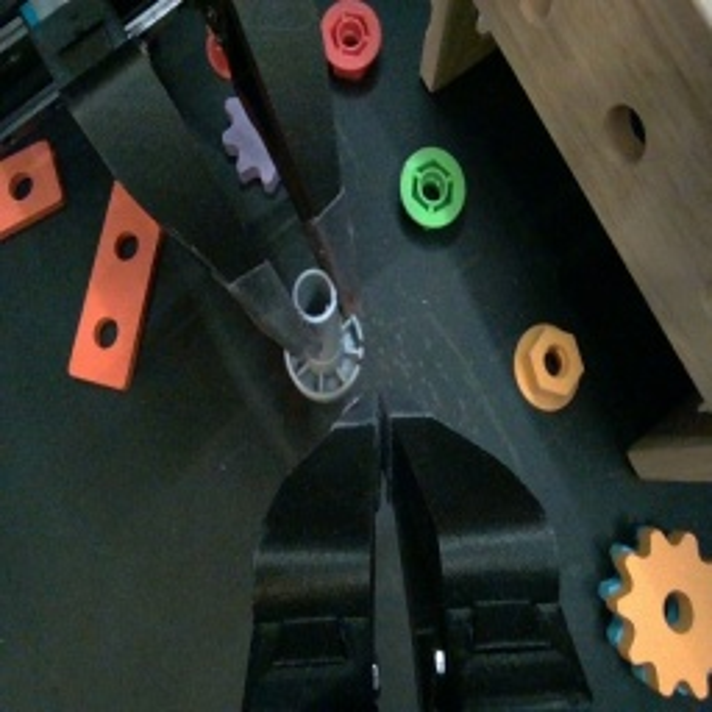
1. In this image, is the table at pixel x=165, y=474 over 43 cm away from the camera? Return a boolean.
false
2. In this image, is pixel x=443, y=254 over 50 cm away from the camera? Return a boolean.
false
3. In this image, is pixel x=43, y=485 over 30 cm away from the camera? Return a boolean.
false
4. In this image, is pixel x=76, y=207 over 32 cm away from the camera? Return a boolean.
false
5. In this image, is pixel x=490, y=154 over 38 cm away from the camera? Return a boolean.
false
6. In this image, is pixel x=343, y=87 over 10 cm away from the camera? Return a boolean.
true
